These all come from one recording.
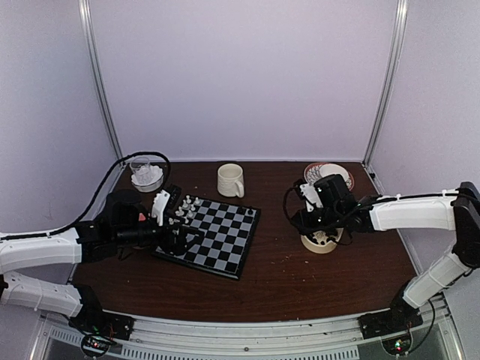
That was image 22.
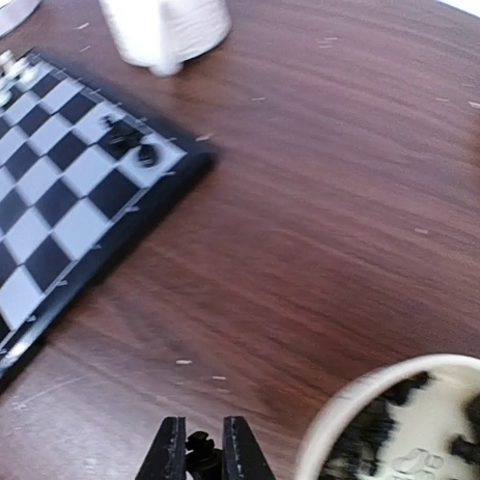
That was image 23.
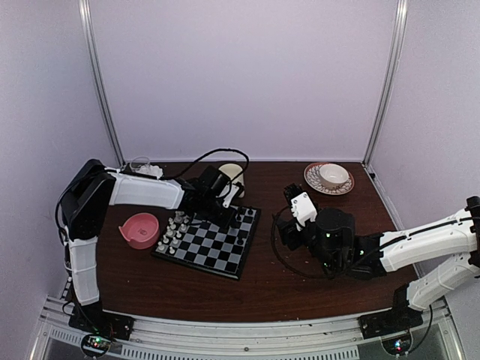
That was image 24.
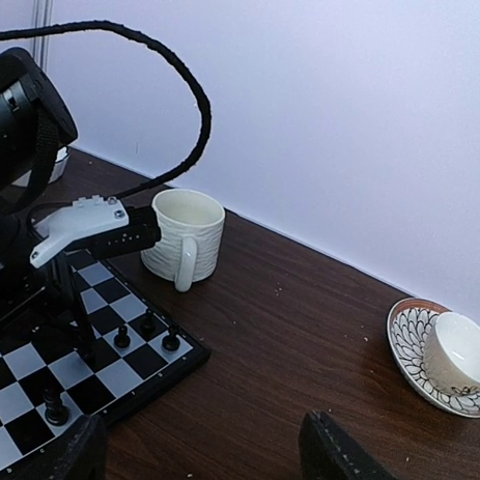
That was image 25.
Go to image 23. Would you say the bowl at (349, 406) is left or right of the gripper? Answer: Right
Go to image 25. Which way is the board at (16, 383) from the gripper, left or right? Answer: Left
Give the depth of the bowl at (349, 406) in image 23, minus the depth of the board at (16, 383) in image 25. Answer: -129 millimetres
